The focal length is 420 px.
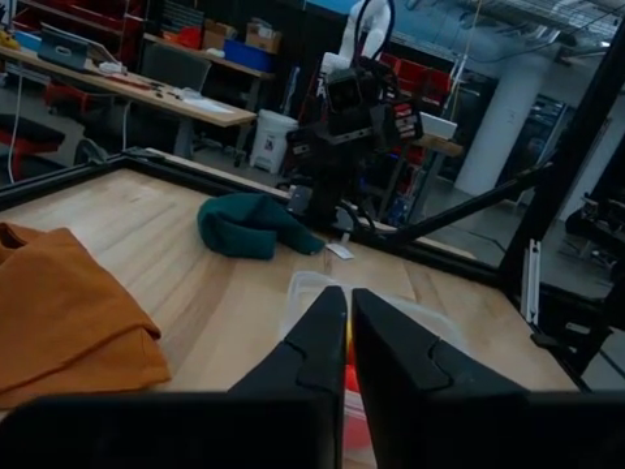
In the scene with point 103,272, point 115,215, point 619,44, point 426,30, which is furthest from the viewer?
point 426,30

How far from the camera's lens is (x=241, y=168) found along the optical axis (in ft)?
15.426

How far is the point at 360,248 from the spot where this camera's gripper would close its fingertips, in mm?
651

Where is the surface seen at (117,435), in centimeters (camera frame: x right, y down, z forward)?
(-1.7, 1.7, 3.5)

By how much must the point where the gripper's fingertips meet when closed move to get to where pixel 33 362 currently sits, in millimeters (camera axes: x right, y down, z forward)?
(-203, 69, 177)

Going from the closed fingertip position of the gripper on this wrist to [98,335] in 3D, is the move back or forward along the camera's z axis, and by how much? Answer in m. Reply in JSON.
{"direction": "forward", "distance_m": 0.202}

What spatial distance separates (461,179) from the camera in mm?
5485

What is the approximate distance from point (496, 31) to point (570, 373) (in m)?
5.473

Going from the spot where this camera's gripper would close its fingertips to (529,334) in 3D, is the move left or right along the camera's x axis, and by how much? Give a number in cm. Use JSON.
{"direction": "right", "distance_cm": 31.9}

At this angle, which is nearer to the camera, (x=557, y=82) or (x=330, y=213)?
(x=330, y=213)

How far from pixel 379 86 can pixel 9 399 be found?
553mm

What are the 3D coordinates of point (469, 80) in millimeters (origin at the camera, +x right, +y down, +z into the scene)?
(1922, -1890, 5172)

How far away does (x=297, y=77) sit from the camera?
469.1 centimetres

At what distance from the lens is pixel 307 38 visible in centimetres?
462.2

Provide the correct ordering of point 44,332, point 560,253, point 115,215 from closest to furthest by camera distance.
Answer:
point 44,332
point 115,215
point 560,253

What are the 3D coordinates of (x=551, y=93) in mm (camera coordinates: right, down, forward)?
(2875, -1699, 5067)

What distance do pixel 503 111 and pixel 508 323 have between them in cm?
525.5

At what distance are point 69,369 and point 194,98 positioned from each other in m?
2.474

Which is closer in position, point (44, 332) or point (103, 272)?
point (44, 332)

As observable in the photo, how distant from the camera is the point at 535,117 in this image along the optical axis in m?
5.142

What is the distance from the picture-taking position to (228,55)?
15.010 feet

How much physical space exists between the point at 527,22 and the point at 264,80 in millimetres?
3088

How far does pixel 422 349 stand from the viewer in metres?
0.071

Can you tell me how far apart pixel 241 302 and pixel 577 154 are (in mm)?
591

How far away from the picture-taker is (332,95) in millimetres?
582

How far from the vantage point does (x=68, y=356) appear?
296mm

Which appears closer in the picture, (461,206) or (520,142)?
(461,206)
